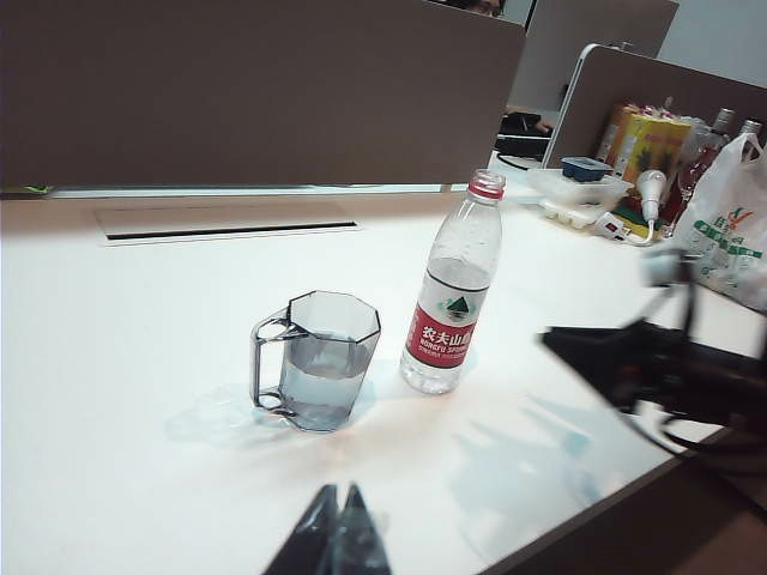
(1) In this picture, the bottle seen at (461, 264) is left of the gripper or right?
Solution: right
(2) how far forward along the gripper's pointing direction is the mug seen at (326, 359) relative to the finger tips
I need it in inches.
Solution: ~11.6 in
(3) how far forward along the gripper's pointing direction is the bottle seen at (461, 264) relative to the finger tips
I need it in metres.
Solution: ~0.385 m
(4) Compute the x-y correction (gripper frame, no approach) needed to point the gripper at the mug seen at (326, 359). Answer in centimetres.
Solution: left 4.9 cm, down 18.7 cm
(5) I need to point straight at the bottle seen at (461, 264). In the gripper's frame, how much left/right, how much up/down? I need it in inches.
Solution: right 2.7 in, down 5.6 in
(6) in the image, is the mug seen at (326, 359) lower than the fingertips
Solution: no
